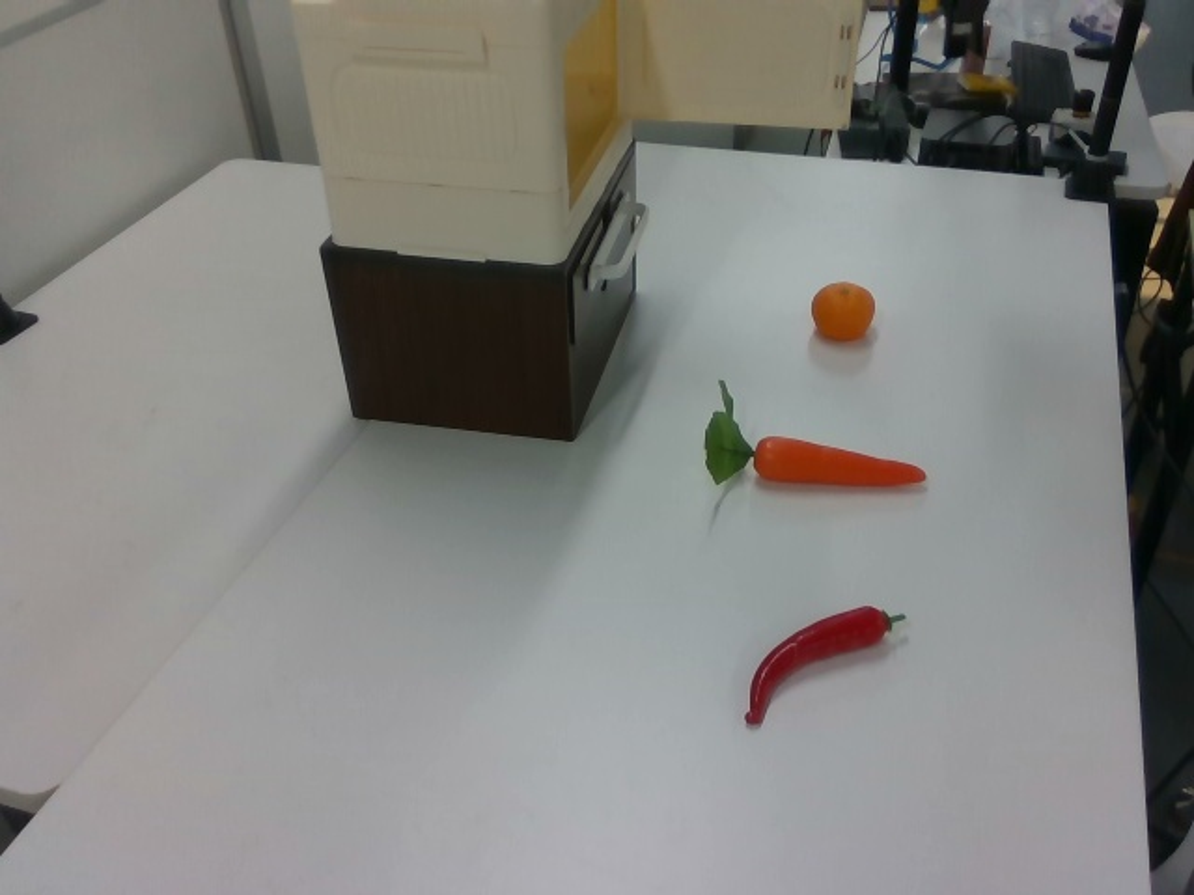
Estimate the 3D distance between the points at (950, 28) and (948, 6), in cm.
2.2
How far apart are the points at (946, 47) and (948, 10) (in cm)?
3.6
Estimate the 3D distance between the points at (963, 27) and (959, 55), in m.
0.031
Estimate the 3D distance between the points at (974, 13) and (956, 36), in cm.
3.2
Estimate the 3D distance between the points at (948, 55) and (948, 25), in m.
0.029
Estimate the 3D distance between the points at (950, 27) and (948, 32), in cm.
0.6
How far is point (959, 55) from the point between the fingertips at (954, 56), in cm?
0.8
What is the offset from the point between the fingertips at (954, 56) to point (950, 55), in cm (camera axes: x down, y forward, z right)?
0.1, -0.7, -0.6
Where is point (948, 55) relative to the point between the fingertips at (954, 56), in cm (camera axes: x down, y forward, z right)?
0.1, -0.8, -0.8
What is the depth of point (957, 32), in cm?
114.7
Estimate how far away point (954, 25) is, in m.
1.148
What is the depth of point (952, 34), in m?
1.155
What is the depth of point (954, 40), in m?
1.153
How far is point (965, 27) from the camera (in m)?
1.144
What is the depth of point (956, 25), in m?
1.143
